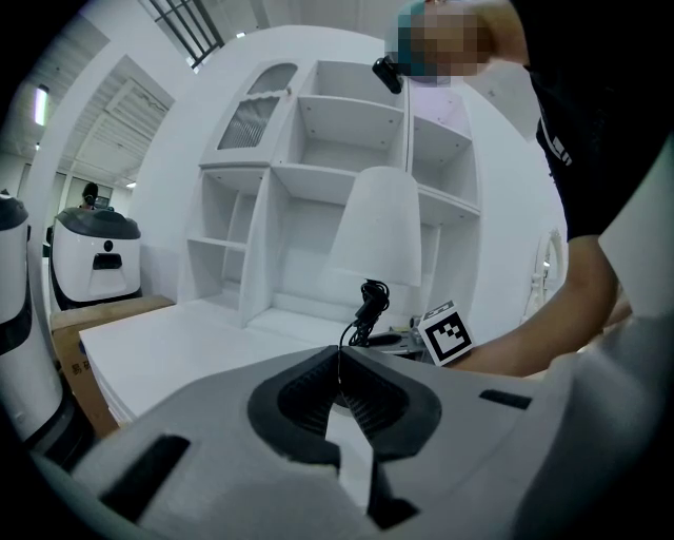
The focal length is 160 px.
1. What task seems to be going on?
Handling a lamp with a bundled cord.
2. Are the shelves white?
Yes, they're white.
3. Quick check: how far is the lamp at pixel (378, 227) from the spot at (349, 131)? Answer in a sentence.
That's roughly 64.3 centimeters.
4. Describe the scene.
A gray gripper with black fingers is in front of a white shelving unit with mostly empty compartments. A white lampshade and a bundled black cord are just beyond it, and a person in a dark shirt reaches in from the right. White and dark machines stand on the left.
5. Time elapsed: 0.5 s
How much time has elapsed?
0.5 s
